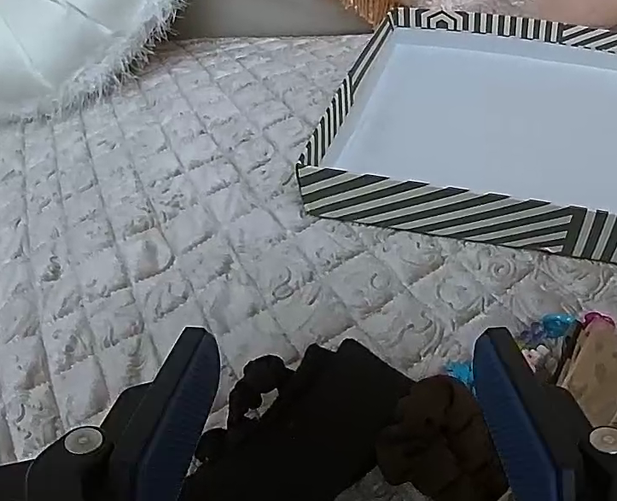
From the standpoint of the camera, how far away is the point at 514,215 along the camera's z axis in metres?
0.247

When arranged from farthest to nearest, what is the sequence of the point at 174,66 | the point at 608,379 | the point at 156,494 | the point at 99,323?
1. the point at 174,66
2. the point at 99,323
3. the point at 608,379
4. the point at 156,494

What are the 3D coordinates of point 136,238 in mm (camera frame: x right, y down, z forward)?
(-107, -6, 317)

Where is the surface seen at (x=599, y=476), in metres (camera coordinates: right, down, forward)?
(0.044, 0.036, 0.067)

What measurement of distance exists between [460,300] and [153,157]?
0.245 m

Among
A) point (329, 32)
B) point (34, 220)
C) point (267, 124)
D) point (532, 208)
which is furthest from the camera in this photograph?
point (329, 32)

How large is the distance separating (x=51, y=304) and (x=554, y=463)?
0.943 ft

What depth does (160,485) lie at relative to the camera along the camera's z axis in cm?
7.9

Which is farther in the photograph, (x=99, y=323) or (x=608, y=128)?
(x=608, y=128)

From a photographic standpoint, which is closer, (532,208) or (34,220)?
(532,208)

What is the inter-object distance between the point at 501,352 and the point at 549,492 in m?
0.036

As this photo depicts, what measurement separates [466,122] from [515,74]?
8.3cm

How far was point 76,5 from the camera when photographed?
0.384 metres

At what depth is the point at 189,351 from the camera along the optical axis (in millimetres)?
105

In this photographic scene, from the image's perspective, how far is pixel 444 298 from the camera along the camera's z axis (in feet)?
0.835

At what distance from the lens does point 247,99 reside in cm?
41.4

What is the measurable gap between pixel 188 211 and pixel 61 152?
0.158m

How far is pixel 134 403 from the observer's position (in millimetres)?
92

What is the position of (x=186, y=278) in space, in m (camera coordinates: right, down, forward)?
(-0.068, 0.016, 0.287)

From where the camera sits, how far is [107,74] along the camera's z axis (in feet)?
1.402

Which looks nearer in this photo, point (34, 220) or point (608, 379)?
point (608, 379)

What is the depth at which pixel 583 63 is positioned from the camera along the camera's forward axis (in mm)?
368

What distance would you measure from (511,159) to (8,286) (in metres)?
0.334
